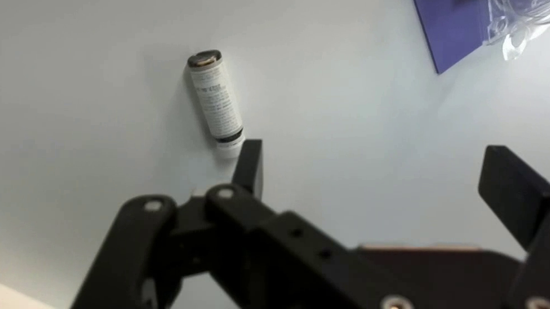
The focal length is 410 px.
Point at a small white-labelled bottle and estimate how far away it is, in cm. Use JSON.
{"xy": [209, 79], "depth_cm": 27.4}
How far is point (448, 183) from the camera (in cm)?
44.0
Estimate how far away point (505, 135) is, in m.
0.452
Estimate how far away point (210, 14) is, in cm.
28.3
